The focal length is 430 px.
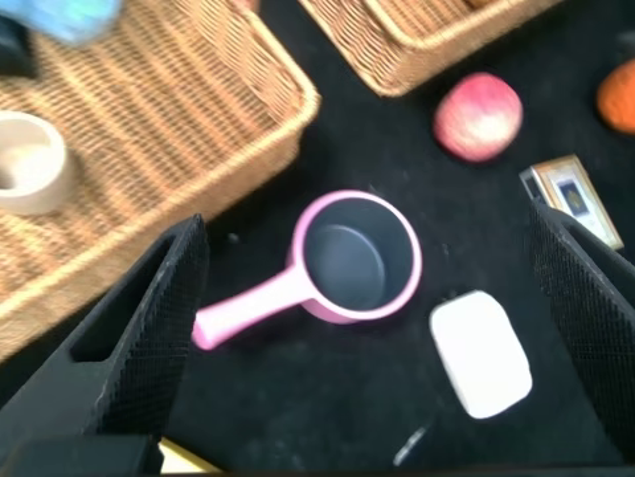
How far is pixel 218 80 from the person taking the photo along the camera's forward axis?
35.2 cm

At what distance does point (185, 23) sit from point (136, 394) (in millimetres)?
359

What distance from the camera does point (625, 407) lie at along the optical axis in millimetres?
79

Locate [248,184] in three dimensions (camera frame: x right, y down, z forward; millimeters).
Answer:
(-50, -39, 315)

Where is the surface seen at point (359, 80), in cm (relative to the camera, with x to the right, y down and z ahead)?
(3.9, -14.6, 39.1)

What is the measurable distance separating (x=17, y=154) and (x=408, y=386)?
1.015ft

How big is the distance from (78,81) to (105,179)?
0.083 meters

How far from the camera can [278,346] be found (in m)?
0.304

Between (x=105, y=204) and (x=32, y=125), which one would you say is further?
(x=105, y=204)

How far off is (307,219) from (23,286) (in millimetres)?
185

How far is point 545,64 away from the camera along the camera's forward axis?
0.463m

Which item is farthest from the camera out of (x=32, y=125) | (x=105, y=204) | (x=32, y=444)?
(x=105, y=204)

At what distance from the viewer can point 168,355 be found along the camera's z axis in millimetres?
94

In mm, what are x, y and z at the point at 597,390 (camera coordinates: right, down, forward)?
(59, 32, 88)

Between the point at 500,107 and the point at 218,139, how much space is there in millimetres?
231

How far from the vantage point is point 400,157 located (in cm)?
37.7

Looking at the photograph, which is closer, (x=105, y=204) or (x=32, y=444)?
(x=32, y=444)

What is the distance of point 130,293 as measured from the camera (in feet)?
0.295

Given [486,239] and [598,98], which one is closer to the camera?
[486,239]

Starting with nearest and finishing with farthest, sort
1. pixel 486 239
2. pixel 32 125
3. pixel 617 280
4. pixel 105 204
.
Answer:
pixel 617 280 < pixel 32 125 < pixel 105 204 < pixel 486 239

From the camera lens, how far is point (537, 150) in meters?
0.422

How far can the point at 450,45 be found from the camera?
14.61 inches

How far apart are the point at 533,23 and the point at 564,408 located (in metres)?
0.416
